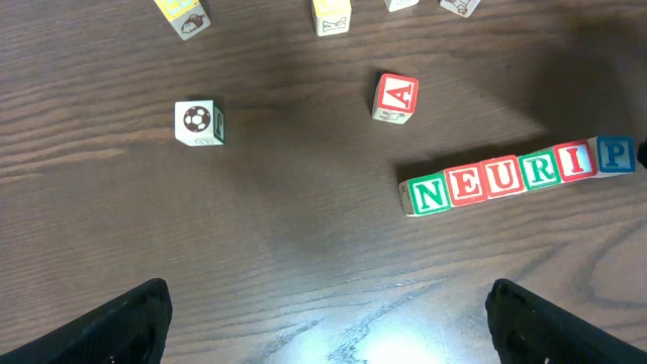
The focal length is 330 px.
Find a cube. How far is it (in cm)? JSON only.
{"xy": [327, 26], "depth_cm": 28.2}
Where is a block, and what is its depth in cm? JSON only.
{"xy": [396, 92], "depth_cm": 26.0}
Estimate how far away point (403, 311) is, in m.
0.271
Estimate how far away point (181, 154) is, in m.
0.282
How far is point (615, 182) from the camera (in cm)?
28.6
